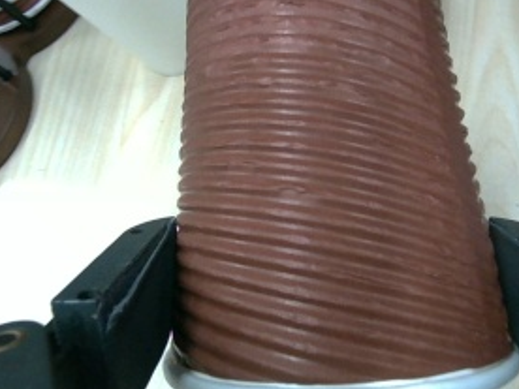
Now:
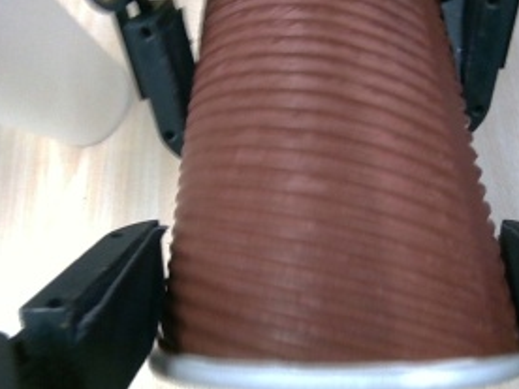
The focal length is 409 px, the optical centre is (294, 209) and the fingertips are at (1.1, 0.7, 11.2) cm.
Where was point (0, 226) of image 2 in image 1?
[78, 137]
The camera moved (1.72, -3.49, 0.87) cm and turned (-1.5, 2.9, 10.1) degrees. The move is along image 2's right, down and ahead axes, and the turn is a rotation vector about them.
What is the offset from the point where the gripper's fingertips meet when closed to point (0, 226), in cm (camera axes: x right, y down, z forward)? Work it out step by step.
Match in image 1: (78, 137)
Lens distortion: small
Corrected for the turn = (78, 137) rotated by (1.5, -2.9, -10.1) degrees = (39, 166)
Disparity in y = 166 - 226 = -60 px
Pixels from centre = 166 - 209 = -43 px
Depth = (focal length × move down - pixels from centre × move ahead) / disparity = (409 × (-3.49) - (-43) × 0.87) / (-60) = (-1427.41 - (-37.41)) / (-60) = -1390 / (-60) = 23.2 cm
Right of the camera ≈ -16.9 cm
Down from the camera ≈ 1.0 cm
Offset = (right, down, depth) - fingertips = (-16.9, 1.0, 23.2) - (1.1, 0.7, 11.2) = (-18.0, 0.3, 12.0) cm
Between the fingers? no
